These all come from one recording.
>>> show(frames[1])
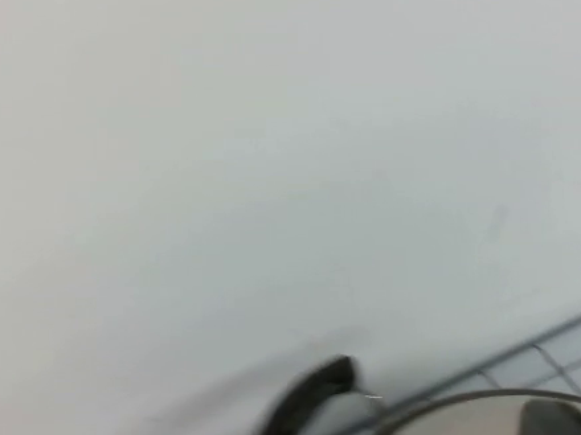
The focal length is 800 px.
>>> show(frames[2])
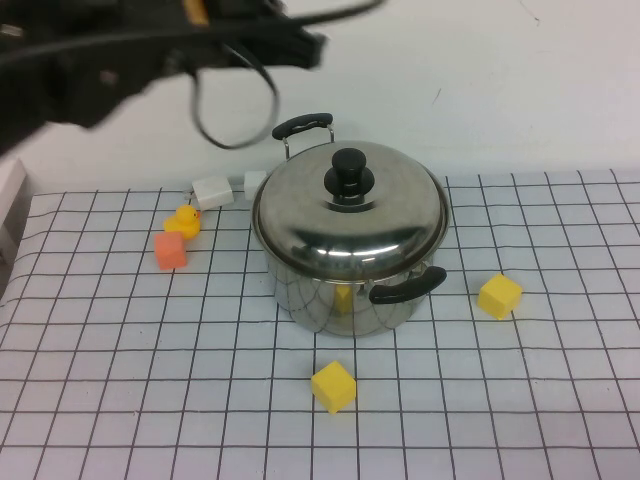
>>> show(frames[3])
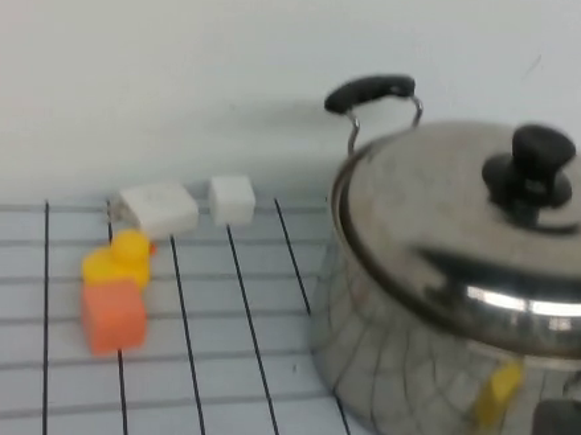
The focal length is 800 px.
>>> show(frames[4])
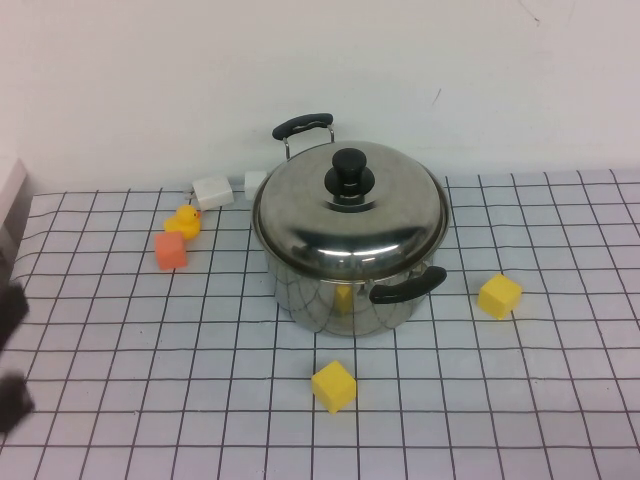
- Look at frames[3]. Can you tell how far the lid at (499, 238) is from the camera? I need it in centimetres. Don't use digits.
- forty-six centimetres
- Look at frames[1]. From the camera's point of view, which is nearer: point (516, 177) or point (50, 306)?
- point (50, 306)
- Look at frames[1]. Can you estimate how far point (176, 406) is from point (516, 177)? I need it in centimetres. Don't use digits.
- twenty-seven centimetres
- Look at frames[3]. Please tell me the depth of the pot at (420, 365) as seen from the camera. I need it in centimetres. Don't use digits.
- forty-seven centimetres
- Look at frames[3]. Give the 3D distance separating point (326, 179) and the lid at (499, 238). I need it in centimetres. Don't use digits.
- thirty-one centimetres
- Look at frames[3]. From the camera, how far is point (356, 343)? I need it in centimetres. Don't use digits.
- fifty-one centimetres
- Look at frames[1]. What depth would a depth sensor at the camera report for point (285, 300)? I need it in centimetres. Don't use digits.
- fifty centimetres
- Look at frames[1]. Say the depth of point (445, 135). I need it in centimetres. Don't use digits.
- forty-six centimetres
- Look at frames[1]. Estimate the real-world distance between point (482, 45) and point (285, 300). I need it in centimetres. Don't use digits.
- nineteen centimetres
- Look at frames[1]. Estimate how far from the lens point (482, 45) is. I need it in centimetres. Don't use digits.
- forty-three centimetres
